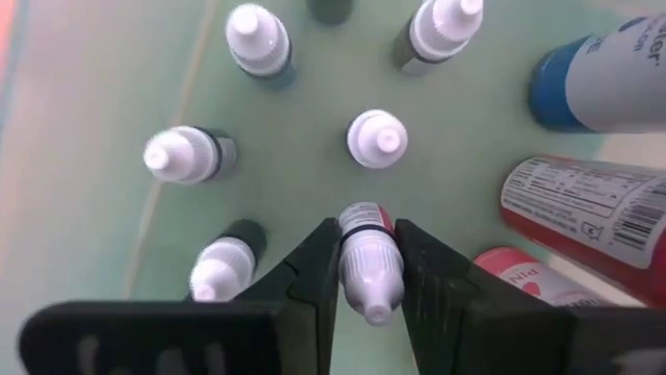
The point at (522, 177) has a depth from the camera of 5.1 in.
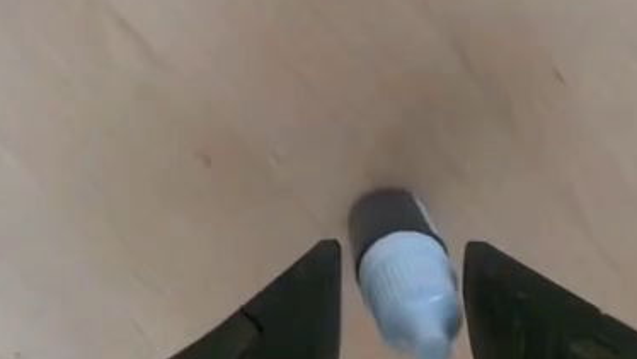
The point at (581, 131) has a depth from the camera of 4.7 in.
